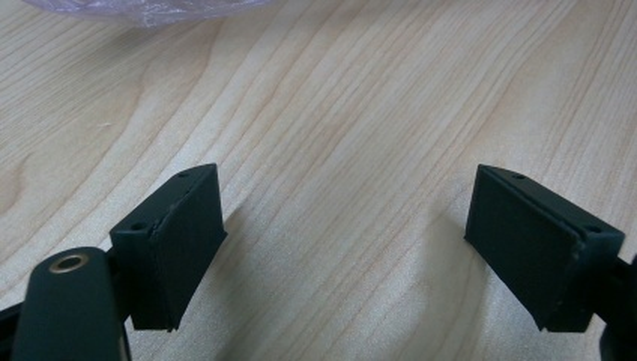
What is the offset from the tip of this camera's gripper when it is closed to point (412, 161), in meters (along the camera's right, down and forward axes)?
(0.024, -0.009, 0.005)

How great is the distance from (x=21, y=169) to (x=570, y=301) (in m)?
0.166

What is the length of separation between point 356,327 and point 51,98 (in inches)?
5.64

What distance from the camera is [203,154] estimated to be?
0.386 feet

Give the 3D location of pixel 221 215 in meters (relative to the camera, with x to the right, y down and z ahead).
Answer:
(-0.030, 0.011, 0.102)

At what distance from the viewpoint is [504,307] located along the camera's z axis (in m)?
0.095

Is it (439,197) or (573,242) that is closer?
(573,242)

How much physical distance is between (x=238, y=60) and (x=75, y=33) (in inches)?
3.01

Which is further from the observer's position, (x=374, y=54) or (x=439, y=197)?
(x=374, y=54)

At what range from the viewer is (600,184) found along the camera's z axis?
11.3 centimetres

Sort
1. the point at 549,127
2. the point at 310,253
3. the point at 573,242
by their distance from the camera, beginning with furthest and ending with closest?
1. the point at 549,127
2. the point at 310,253
3. the point at 573,242

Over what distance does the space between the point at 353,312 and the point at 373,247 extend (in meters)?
0.020

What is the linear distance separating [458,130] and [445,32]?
54 mm

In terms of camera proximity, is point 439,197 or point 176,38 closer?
point 439,197

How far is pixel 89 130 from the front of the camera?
0.122 meters

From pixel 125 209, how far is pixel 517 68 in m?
0.162

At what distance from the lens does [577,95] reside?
131 millimetres

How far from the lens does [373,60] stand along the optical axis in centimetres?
13.9

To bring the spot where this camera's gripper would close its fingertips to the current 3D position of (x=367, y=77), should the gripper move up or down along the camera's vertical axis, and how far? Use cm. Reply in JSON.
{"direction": "up", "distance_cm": 4.5}

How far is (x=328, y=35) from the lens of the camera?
0.146 m

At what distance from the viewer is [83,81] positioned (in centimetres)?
13.3

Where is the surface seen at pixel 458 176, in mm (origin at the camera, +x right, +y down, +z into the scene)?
(49, -1, 114)

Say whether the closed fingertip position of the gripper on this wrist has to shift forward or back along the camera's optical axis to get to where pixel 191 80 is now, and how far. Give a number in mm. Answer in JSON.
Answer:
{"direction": "forward", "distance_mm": 21}

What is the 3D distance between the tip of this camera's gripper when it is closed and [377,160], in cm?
1.6

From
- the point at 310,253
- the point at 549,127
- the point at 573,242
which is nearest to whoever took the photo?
the point at 573,242

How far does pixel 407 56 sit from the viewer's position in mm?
140

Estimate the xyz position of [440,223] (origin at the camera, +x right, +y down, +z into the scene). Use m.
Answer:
(0.040, 0.014, 0.106)
